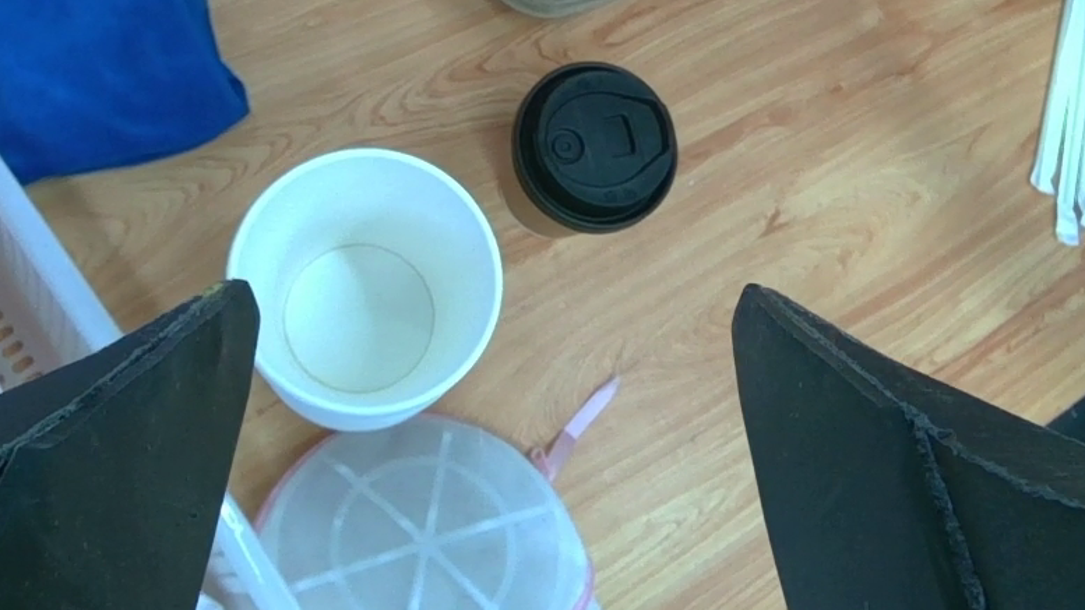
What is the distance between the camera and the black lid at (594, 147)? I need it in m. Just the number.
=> 0.456
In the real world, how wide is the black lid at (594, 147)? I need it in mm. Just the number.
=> 84
